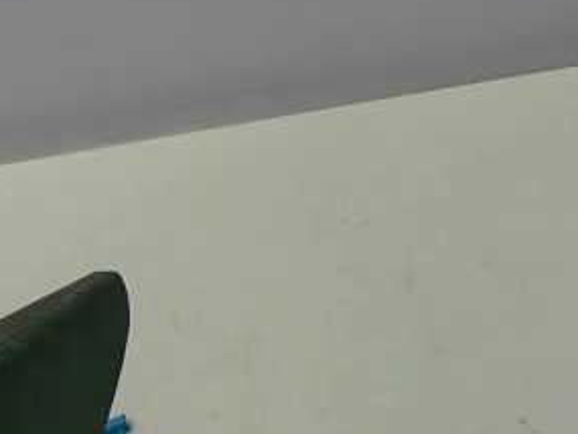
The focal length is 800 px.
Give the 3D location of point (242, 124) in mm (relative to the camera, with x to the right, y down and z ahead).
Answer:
(-42, -86, 754)

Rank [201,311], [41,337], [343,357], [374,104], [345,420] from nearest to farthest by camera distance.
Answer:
[41,337]
[345,420]
[343,357]
[201,311]
[374,104]

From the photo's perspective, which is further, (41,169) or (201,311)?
(41,169)

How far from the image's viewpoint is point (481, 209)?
595 mm

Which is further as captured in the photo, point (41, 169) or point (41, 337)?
point (41, 169)

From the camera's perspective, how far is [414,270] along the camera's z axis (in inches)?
22.08

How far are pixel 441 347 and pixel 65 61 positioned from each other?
1.489 feet

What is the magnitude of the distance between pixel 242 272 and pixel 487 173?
0.21 meters

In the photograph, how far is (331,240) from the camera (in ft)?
1.98

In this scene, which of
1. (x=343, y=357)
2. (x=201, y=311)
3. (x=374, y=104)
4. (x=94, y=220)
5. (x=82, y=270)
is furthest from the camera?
(x=374, y=104)

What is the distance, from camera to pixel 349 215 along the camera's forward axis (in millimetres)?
621

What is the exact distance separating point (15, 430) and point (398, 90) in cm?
70.4

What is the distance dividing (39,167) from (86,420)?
26.22 inches

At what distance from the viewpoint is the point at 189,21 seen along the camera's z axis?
731mm

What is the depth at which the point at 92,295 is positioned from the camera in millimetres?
137

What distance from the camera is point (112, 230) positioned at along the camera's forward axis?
0.67m

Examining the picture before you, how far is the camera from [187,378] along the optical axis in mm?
531

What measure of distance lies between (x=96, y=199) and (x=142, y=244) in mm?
86

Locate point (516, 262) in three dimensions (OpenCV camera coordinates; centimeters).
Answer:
(15.9, 3.2, 54.6)

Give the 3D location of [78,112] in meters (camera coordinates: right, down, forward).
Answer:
(-0.201, -0.101, 0.794)

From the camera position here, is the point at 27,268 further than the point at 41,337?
Yes

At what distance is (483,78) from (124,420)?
473 mm

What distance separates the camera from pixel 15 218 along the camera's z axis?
709 millimetres
